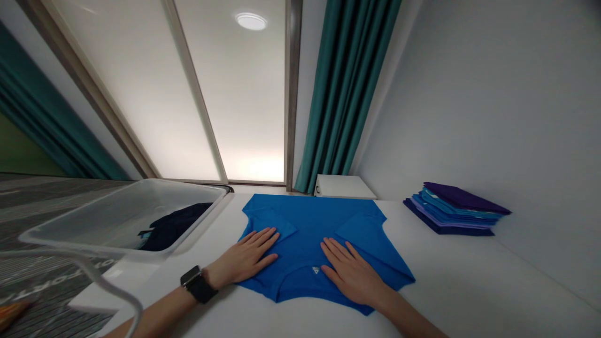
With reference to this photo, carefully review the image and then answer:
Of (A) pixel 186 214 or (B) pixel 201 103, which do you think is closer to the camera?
(A) pixel 186 214

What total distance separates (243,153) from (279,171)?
50.0cm

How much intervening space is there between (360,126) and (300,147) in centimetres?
54.2

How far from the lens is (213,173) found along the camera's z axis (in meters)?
1.921

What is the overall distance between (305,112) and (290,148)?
46.8 centimetres

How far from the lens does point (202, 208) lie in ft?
1.991

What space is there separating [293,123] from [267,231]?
118.2cm

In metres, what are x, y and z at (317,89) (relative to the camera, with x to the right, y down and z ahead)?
(0.122, -0.750, 1.014)

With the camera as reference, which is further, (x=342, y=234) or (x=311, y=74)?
(x=311, y=74)

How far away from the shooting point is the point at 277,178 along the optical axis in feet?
6.503

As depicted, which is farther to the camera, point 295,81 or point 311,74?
point 295,81

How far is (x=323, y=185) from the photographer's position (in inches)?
50.00

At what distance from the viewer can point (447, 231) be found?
1.551ft

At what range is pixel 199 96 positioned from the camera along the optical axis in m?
1.285

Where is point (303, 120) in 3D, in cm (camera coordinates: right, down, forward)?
(2.8, -55.3, 121.9)

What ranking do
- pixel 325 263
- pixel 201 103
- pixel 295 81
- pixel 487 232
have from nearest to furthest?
pixel 325 263 < pixel 487 232 < pixel 295 81 < pixel 201 103

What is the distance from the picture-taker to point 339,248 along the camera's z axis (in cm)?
38.5

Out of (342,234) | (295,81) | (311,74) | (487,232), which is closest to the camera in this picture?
(342,234)

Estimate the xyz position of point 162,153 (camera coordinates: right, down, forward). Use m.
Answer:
(-1.641, -0.287, 1.757)

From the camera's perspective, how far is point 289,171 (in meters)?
1.680

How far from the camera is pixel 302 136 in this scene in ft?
4.276

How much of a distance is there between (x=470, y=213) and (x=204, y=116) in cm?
193.7

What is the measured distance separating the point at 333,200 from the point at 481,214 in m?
0.449
